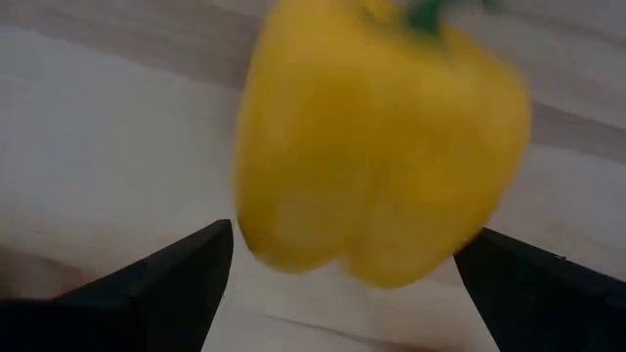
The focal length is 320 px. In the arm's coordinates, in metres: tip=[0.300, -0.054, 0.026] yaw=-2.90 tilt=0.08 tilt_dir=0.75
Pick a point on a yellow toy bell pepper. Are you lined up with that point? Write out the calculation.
Yellow toy bell pepper: pixel (385, 117)
Where the gripper would land: (347, 232)
Error right in the image ~ 0.009 m
Error up in the image ~ 0.040 m
Image right, in the arm's axes = (cos(yaw), sin(yaw)) = (cos(-2.90), sin(-2.90)) = (-0.971, -0.239)
Image up, in the arm's axes = (-sin(yaw), cos(yaw)) = (0.239, -0.971)
Move = error right * image right + error up * image up = 0.009 * (-0.971, -0.239) + 0.040 * (0.239, -0.971) = (0.001, -0.041) m
Target = tip + move = (0.300, -0.054) + (0.001, -0.041) = (0.301, -0.095) m
Length of the move = sqrt(0.001**2 + (-0.041)**2) = 0.041 m
Lined up (within 0.02 m)? 0.041 >= 0.02, so no
